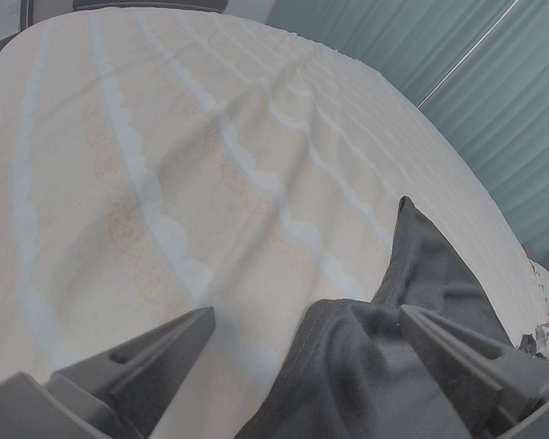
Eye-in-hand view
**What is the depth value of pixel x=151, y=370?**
Around 53 millimeters.

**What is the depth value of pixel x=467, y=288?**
Around 184 millimeters.

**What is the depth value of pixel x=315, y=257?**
Around 135 millimeters.

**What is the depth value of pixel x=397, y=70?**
Around 1042 millimeters.

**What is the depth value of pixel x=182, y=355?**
Around 69 millimeters.

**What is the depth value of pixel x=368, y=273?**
Around 146 millimeters.

